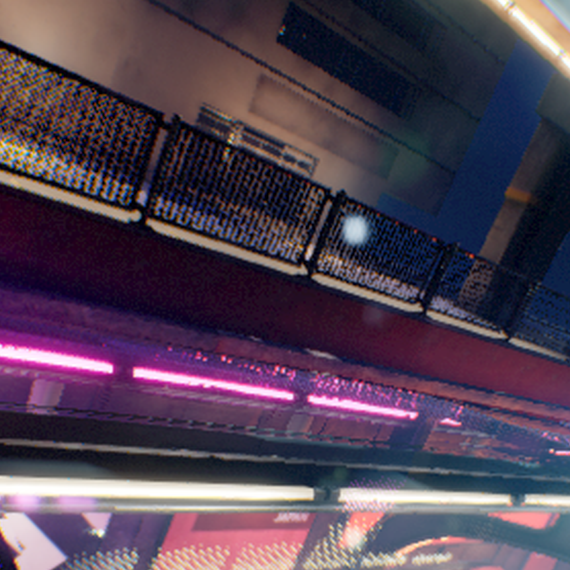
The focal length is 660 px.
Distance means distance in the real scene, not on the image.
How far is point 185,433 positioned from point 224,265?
450 cm

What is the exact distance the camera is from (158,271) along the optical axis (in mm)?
7896

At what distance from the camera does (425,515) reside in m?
9.09

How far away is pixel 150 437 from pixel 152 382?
11.5ft

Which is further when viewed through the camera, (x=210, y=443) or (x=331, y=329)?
(x=331, y=329)

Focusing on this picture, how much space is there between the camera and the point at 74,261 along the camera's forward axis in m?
7.39

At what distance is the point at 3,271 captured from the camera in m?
7.08

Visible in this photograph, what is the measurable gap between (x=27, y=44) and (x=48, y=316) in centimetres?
2138

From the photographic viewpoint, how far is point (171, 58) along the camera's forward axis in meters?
28.4

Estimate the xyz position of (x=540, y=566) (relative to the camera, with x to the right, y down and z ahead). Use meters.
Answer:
(6.72, 7.41, 15.66)

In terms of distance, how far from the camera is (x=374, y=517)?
11080mm

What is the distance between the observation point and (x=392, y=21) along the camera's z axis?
3357cm

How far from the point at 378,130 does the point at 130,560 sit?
2846cm

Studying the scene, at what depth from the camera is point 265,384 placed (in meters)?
7.93

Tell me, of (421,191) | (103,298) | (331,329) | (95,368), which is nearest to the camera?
(95,368)

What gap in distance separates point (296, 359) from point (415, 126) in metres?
28.5

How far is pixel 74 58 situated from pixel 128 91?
2122 mm

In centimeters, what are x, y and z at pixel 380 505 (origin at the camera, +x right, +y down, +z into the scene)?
(74, 173, 485)

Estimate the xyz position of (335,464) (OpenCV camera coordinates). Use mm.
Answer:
(348, 1248, 4359)

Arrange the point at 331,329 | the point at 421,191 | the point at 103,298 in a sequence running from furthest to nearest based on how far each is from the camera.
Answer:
the point at 421,191 → the point at 331,329 → the point at 103,298

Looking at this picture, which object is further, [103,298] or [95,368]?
[103,298]

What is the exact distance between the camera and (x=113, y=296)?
773cm
